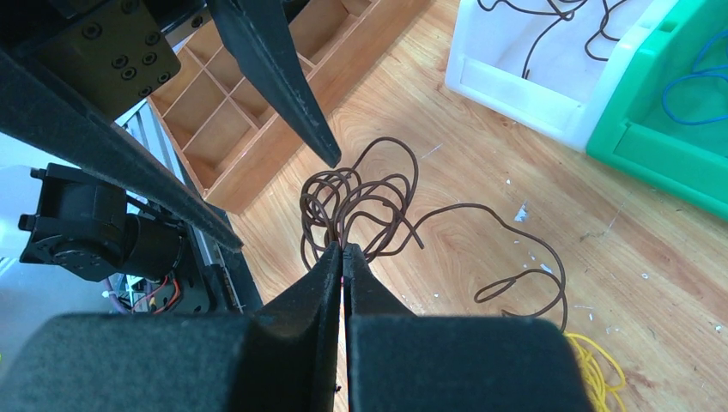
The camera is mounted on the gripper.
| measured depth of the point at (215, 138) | 42.9 cm. |
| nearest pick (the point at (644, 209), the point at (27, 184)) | The point at (644, 209). |
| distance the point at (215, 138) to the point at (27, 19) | 32.8 cm. |
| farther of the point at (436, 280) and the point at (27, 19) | The point at (436, 280). |
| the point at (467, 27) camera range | 26.8 cm. |
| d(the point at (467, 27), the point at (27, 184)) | 36.9 cm. |
